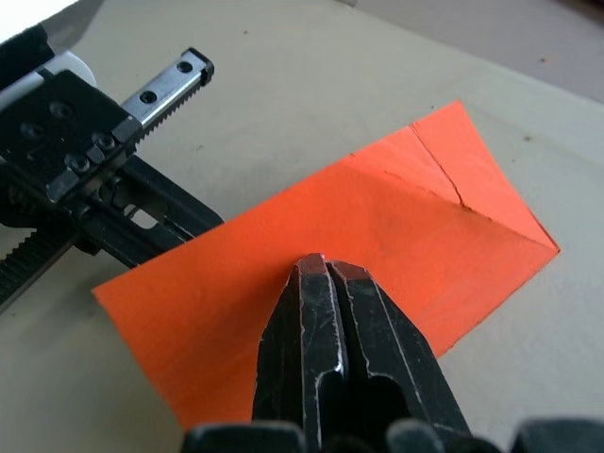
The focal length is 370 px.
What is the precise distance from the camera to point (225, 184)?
19.1 cm

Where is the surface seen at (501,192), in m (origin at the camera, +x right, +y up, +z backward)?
(0.075, 0.012, -0.138)

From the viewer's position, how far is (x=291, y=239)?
10.8 centimetres

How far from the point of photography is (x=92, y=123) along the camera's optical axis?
0.12m

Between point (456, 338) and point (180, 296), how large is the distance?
0.09m

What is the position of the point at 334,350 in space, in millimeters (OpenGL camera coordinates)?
(5, -21, -62)

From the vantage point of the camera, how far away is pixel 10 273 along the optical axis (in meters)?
0.12

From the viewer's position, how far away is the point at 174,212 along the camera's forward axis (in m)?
0.14

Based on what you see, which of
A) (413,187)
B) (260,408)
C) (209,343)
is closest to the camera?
(260,408)

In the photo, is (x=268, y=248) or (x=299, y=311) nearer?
(x=299, y=311)

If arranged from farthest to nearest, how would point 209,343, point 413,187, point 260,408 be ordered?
1. point 413,187
2. point 209,343
3. point 260,408

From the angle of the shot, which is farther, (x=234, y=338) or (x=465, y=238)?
(x=465, y=238)

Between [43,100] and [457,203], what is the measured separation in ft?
0.46

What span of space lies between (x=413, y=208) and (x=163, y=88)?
100mm

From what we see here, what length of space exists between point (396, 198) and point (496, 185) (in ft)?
0.15

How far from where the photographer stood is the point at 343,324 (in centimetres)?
7.1

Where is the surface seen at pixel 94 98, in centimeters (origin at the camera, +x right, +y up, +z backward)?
(-6.8, 4.1, -12.0)

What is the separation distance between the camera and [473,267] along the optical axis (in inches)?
4.93

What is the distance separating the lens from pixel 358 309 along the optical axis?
0.232 ft

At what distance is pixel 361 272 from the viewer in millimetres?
85

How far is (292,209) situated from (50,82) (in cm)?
8.8

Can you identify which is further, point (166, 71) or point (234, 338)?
point (166, 71)

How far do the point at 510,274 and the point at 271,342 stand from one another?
0.329 ft
